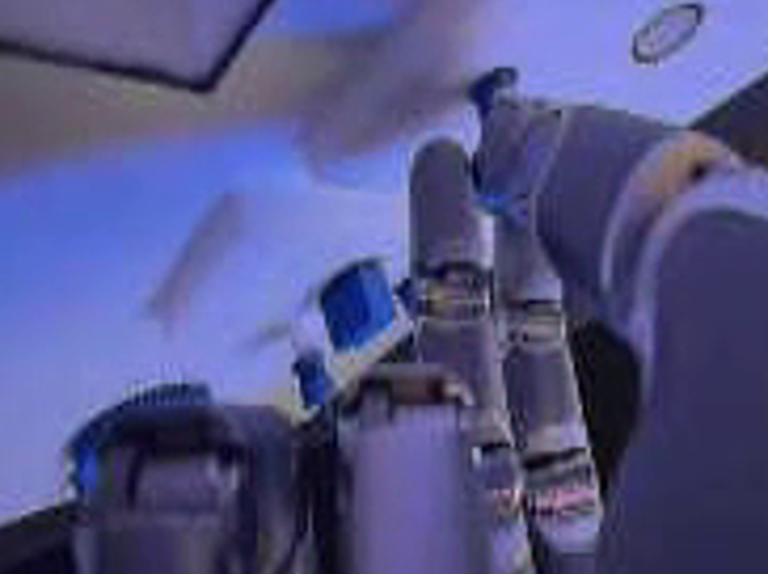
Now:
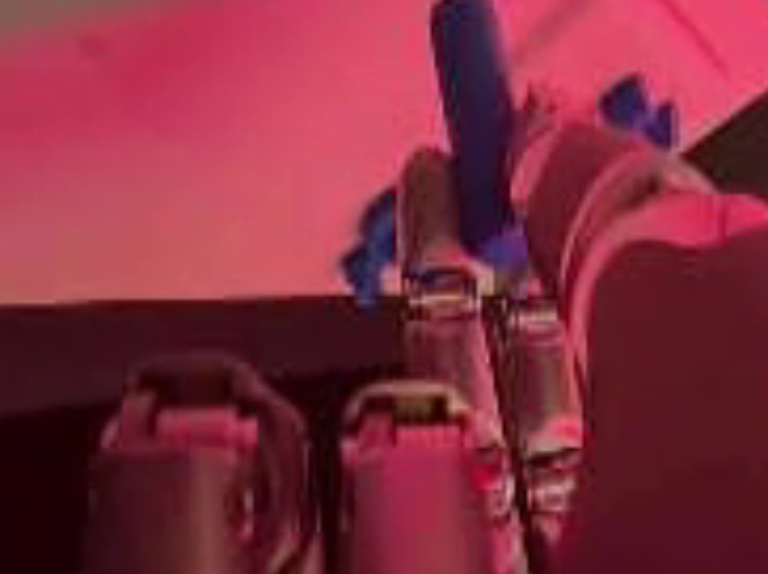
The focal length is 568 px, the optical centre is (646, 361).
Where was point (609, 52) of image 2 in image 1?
[316, 248]
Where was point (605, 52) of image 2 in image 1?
[309, 250]
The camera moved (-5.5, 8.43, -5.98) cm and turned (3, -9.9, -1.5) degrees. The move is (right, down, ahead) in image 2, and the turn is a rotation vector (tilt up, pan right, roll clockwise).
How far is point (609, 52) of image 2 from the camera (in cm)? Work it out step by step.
Same point in image 1: (316, 248)
Lens distortion: too large to triangulate
Estimated depth ≈ 22.7 cm
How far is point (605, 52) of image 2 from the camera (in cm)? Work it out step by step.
Same point in image 1: (309, 250)
Lens distortion: too large to triangulate
Estimated depth ≈ 22.6 cm
